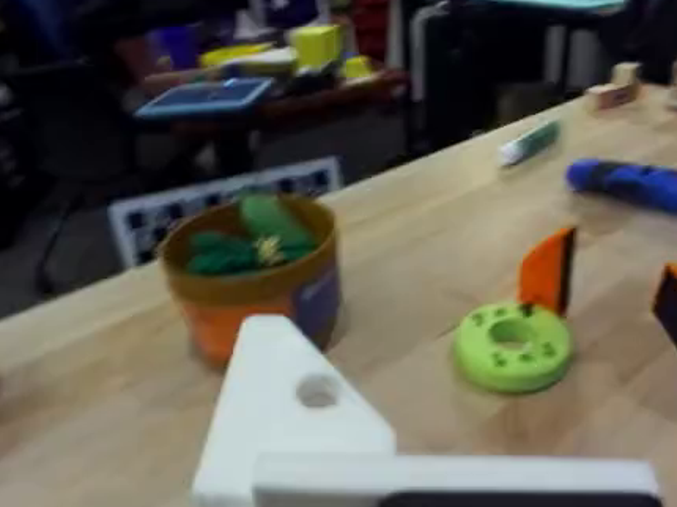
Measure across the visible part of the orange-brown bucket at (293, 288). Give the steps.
Physical size ~ 12.3 cm
Opposite edges: (173, 295), (335, 264)
Size in pixels = sqrt((335 - 173)**2 + (295 - 264)**2) = 165 px
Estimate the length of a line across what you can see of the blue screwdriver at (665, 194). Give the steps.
Physical size ~ 4.4 cm
Opposite edges: (663, 209), (669, 169)
Size in pixels = sqrt((669 - 663)**2 + (209 - 169)**2) = 40 px
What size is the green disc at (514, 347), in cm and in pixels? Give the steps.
Physical size ~ 8.5 cm
Opposite edges: (455, 347), (570, 347)
Size in pixels = 570 - 455 = 115 px
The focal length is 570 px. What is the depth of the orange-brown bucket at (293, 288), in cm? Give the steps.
Distance = focal length * physical size / size in pixels = 570 * 12.3 / 165 = 42.5 cm
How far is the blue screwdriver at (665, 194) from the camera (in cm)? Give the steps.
Distance = focal length * physical size / size in pixels = 570 * 4.4 / 40 = 62.7 cm
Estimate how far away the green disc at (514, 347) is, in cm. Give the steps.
Distance = focal length * physical size / size in pixels = 570 * 8.5 / 115 = 42.1 cm
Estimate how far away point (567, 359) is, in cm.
42.7
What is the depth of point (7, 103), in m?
2.783
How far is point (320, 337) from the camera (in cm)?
46.7
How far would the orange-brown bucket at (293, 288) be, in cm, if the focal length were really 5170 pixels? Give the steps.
Distance = focal length * physical size / size in pixels = 5170 * 12.3 / 165 = 385.4 cm
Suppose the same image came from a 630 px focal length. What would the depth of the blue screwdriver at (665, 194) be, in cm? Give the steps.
Distance = focal length * physical size / size in pixels = 630 * 4.4 / 40 = 69.3 cm
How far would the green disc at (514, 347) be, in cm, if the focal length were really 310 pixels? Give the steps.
Distance = focal length * physical size / size in pixels = 310 * 8.5 / 115 = 22.9 cm
